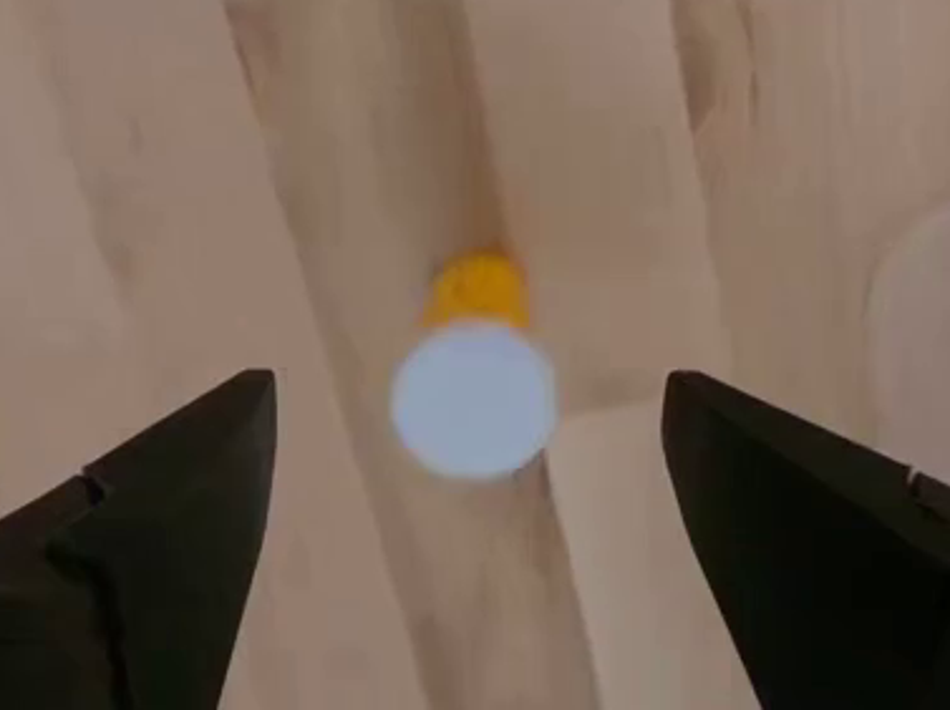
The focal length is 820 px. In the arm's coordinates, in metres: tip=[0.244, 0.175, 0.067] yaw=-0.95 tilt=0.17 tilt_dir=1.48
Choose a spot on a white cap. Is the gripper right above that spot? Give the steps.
White cap: at (477, 401)
Where the gripper would land: (487, 351)
Offset right in the picture: about -0.002 m
Offset up in the picture: about -0.007 m
Picture right, in the arm's axes = (cos(yaw), sin(yaw)) = (cos(-0.95), sin(-0.95)) = (0.582, -0.813)
Picture up, in the arm's axes = (-sin(yaw), cos(yaw)) = (0.813, 0.582)
Move = offset right * picture right + offset up * picture up = -0.002 * (0.582, -0.813) + (-0.007) * (0.813, 0.582) = (-0.007, -0.002) m
New position = tip + move = (0.244, 0.175) + (-0.007, -0.002) = (0.237, 0.173) m
Distance to move = sqrt((-0.007)^2 + (-0.002)^2) = 0.007 m
Lined up (within 0.02 m)? 0.007 < 0.02, so yes
